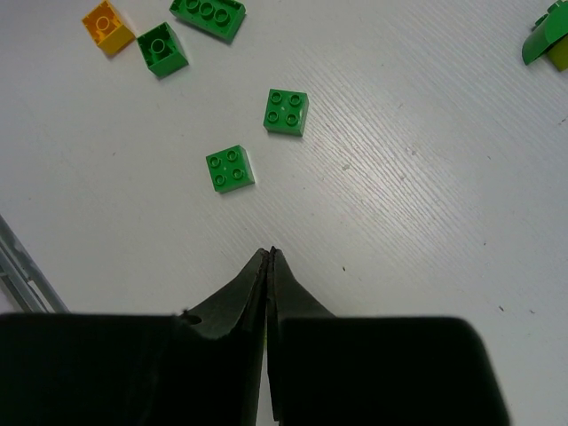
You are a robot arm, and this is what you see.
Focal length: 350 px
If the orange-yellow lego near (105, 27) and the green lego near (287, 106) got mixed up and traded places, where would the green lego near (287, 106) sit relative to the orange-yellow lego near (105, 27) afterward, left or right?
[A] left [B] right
A
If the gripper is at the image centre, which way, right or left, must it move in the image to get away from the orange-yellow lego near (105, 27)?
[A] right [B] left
A
